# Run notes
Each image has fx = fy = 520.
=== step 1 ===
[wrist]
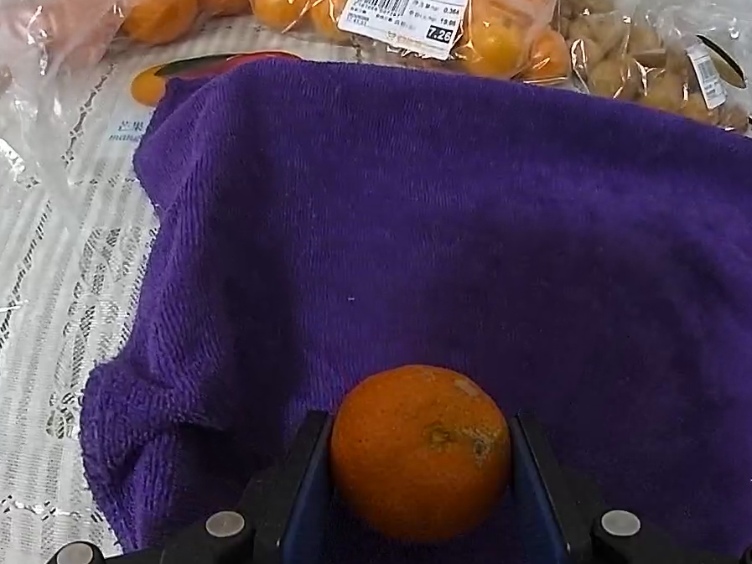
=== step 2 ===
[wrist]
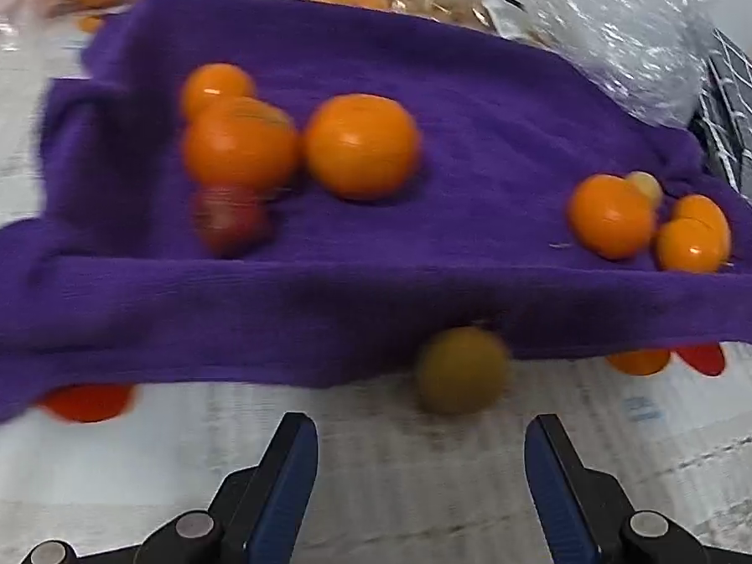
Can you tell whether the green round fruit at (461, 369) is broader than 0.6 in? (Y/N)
Y.
